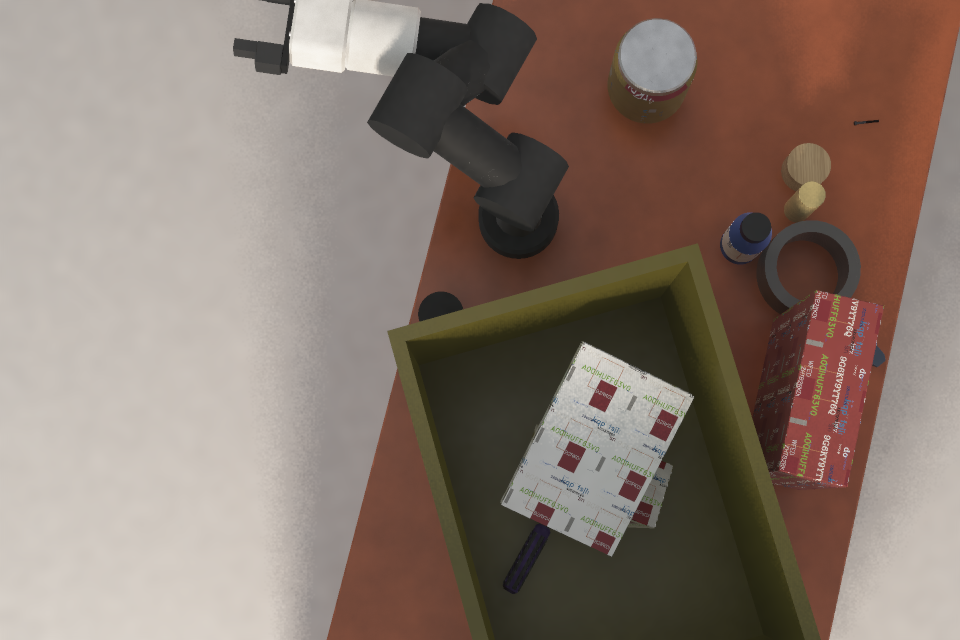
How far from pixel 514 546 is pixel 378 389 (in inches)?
27.72

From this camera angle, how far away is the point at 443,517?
4.132 feet

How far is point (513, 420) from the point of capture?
148.7 centimetres

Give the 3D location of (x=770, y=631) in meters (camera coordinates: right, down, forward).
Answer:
(0.295, 0.316, 1.407)

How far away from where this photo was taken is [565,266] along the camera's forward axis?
4.962 ft

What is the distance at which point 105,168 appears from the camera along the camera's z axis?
218.6 centimetres

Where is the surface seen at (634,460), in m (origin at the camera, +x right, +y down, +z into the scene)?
(0.151, 0.138, 1.358)

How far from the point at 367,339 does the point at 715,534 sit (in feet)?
2.69

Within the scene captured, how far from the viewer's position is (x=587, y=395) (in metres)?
1.35

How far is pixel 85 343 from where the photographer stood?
7.048 ft

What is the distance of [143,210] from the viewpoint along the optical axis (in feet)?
7.14

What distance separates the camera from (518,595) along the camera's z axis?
1462mm

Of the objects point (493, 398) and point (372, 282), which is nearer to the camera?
point (493, 398)

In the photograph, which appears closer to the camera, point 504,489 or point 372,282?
point 504,489

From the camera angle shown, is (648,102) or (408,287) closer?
(648,102)

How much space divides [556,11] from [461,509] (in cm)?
56.2

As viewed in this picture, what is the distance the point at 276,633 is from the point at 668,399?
3.167 feet

